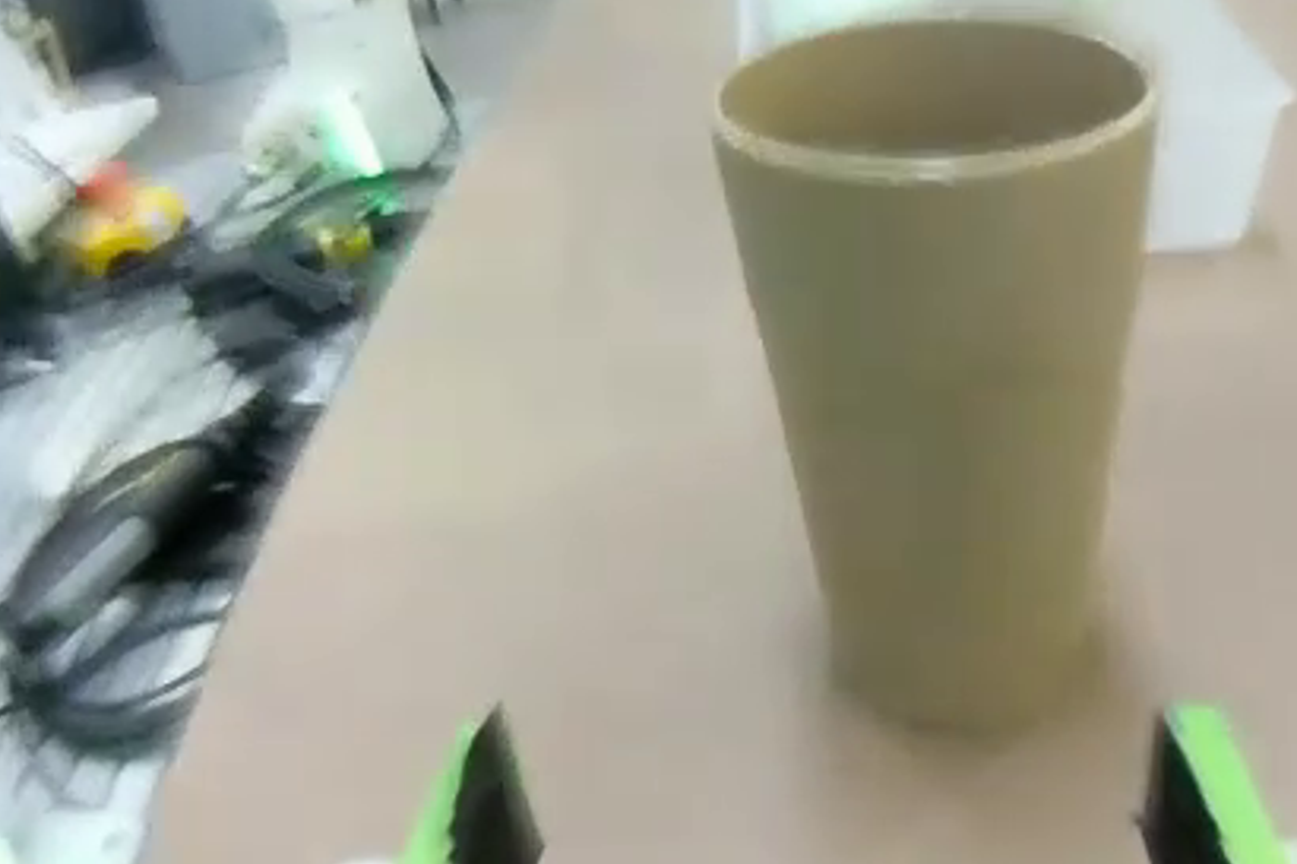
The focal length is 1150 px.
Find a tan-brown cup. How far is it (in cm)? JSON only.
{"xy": [931, 178], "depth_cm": 18.2}
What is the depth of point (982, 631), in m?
0.256
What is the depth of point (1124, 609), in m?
0.307
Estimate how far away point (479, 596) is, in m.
0.334
